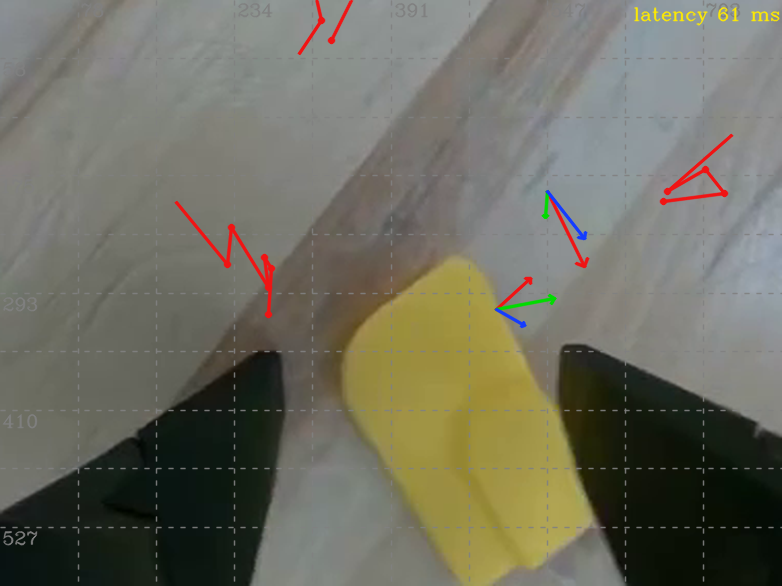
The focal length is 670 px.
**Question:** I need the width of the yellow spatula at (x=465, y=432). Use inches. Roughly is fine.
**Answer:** Approximately 1 in

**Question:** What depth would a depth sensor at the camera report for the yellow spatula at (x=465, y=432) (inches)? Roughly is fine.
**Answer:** Approximately 4 in

